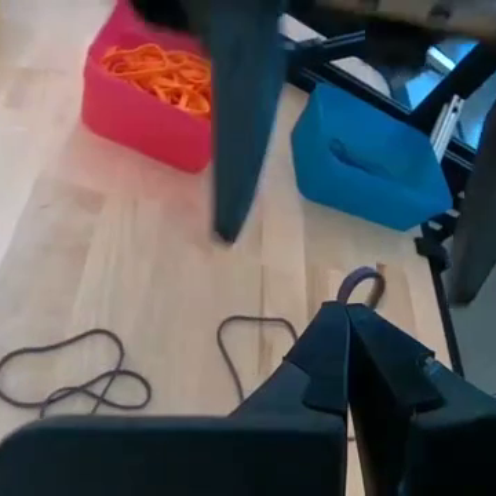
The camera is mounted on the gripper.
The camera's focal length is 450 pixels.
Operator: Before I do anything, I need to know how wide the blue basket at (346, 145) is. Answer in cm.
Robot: 20.0 cm
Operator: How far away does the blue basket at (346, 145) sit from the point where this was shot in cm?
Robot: 57.6 cm
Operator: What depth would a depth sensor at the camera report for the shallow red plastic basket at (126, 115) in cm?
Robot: 35.8 cm
